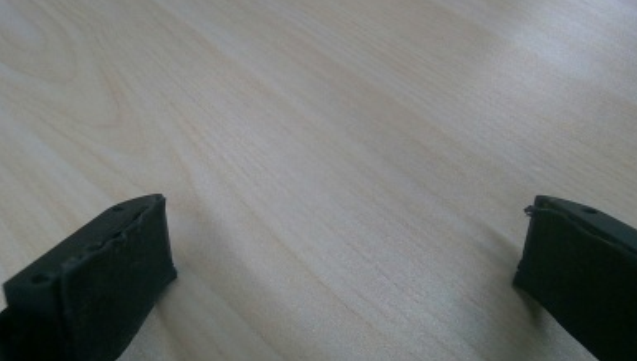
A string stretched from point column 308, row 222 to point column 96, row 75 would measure 9.9 cm.
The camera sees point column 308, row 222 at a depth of 10.5 cm.
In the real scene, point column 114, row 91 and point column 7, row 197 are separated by 4.8 cm, point to point.
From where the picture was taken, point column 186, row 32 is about 14.4 cm away.
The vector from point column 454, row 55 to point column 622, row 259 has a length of 9.9 cm.
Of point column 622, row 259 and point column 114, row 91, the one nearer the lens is point column 622, row 259.
